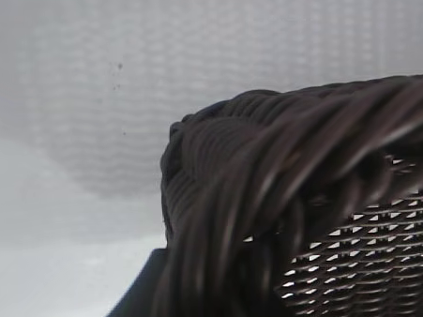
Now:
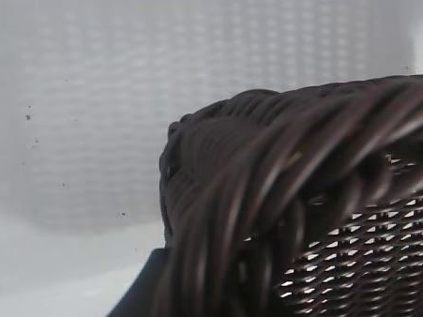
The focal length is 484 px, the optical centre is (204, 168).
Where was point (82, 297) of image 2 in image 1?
[106, 251]
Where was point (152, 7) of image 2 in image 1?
[251, 14]
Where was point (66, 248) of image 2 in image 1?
[110, 197]
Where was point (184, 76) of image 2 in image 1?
[257, 80]
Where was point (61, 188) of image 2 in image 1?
[127, 139]
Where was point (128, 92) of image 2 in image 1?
[209, 76]
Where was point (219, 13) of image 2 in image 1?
[300, 39]
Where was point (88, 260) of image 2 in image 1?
[125, 216]
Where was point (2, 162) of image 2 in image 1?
[88, 98]
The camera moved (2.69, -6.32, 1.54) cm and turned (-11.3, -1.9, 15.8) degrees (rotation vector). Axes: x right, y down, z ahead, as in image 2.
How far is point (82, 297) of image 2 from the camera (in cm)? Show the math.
In image 1: (106, 251)
Lens distortion: small
Corrected for the turn = (106, 251) rotated by (11.3, 1.9, -15.8) degrees = (137, 176)
Shift in y = 176 - 297 = -121 px
Pixels from centre = 176 - 168 = 8 px
Depth = (focal length * move down - pixels from centre * move ahead) / shift = (484 * (-6.32) - 8 * 1.54) / (-121) = (-3058.88 - 12.32) / (-121) = -3071.2 / (-121) = 25.4 cm
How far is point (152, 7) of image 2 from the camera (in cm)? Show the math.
In image 1: (251, 14)
Lens distortion: small
Corrected for the turn = (251, 14) rotated by (11.3, 1.9, -15.8) degrees = (210, -109)
Shift in y = -109 - 7 = -116 px
Pixels from centre = -109 - 168 = -277 px
Depth = (focal length * move down - pixels from centre * move ahead) / shift = (484 * (-6.32) - (-277) * 1.54) / (-116) = (-3058.88 - (-426.58)) / (-116) = -2632.3 / (-116) = 22.7 cm
